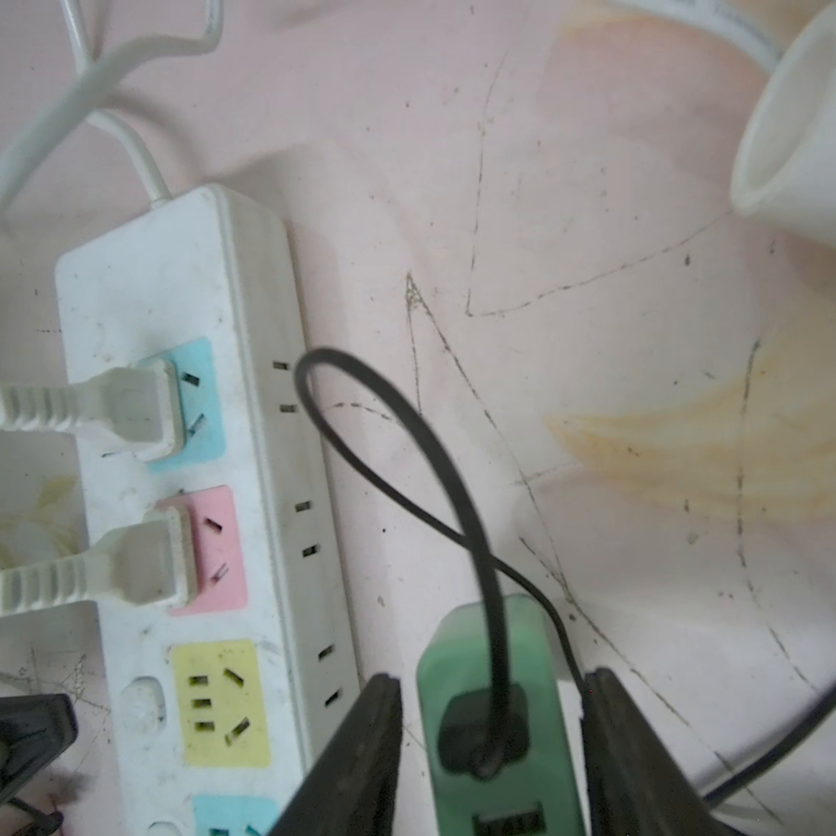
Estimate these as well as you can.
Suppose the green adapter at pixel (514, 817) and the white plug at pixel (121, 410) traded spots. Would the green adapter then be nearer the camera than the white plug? no
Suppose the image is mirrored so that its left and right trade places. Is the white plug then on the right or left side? right
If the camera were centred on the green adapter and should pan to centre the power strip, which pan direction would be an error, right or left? right
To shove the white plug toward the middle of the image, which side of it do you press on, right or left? left
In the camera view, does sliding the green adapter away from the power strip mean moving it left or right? right
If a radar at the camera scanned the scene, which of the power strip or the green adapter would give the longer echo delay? the power strip
